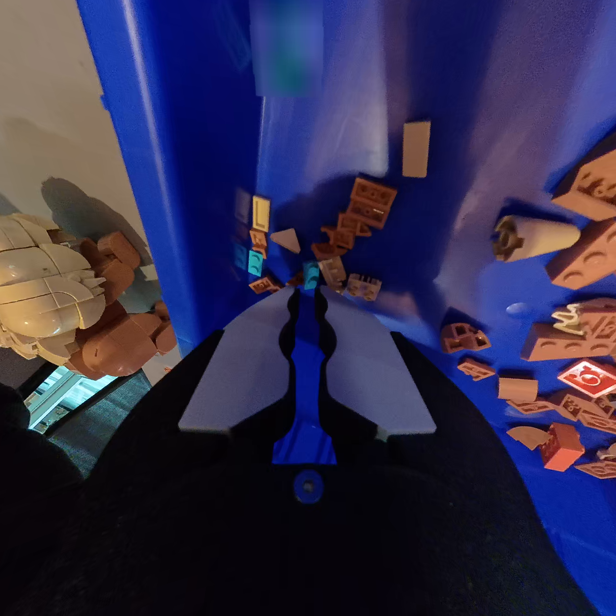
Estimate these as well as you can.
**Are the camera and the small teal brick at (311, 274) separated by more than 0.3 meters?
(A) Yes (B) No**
B

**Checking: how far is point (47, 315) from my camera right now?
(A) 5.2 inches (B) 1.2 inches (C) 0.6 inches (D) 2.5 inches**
A

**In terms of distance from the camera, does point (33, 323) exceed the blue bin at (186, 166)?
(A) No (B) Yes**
B

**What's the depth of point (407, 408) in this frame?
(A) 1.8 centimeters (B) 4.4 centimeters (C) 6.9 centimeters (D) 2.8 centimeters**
C

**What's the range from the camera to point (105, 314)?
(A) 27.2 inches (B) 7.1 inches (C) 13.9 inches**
B

